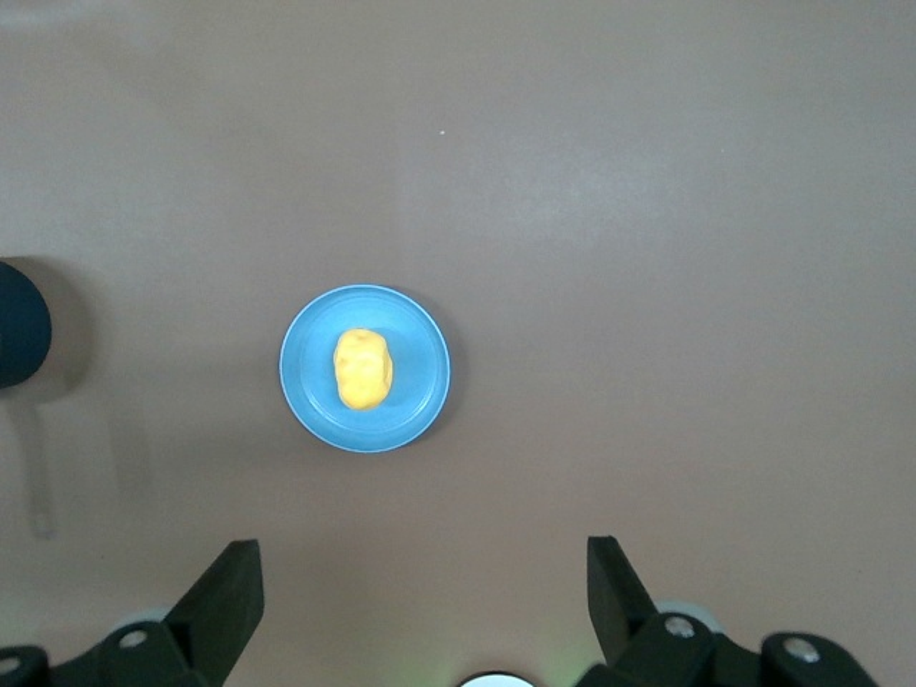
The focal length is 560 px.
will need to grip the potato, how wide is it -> For the potato, the width is 0.062 m.
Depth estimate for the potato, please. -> From where the picture was taken, the potato is about 0.605 m away.
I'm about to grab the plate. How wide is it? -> Measured across, the plate comes to 0.198 m.
